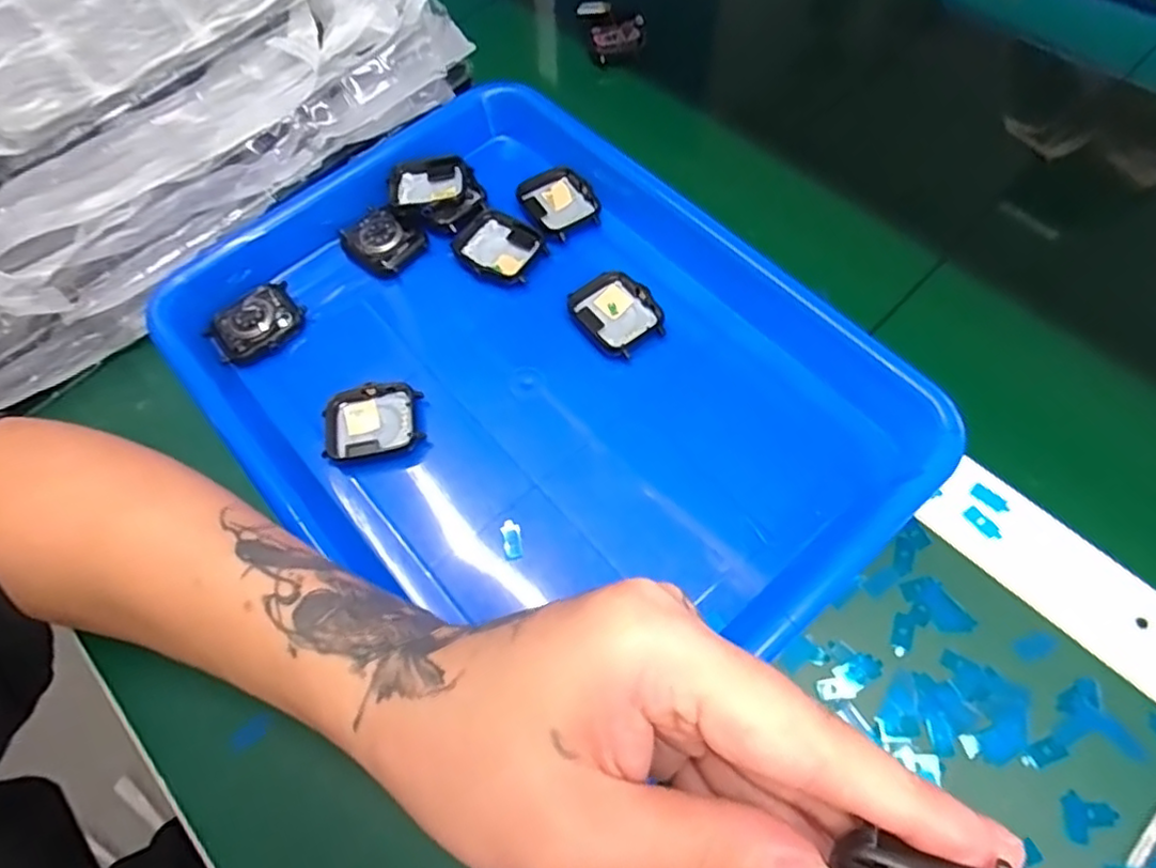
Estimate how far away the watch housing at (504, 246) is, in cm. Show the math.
Edge pixels: (459, 232), (524, 279)
Real size ≈ 4.4 cm
Apparent size = √((524 − 459)² + (279 − 232)²) = 80 px
Focal length ≈ 660 px
Distance from the camera = focal length × real size / apparent size = 660 × 4.4 / 80 = 36.3 cm
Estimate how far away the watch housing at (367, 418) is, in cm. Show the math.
Edge pixels: (324, 435), (423, 435)
Real size ≈ 4.8 cm
Apparent size = 423 − 324 = 99 px
Distance from the camera = focal length × real size / apparent size = 660 × 4.8 / 99 = 32.0 cm
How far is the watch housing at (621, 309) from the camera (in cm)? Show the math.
Edge pixels: (581, 287), (630, 357)
Real size ≈ 4.4 cm
Apparent size = √((630 − 581)² + (357 − 287)²) = 85 px
Distance from the camera = focal length × real size / apparent size = 660 × 4.4 / 85 = 34.2 cm
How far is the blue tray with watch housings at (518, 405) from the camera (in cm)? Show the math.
Edge pixels: (276, 210), (821, 611)
Real size ≈ 32.8 cm
Apparent size = √((821 − 276)² + (611 − 210)²) = 677 px
Distance from the camera = focal length × real size / apparent size = 660 × 32.8 / 677 = 32.0 cm
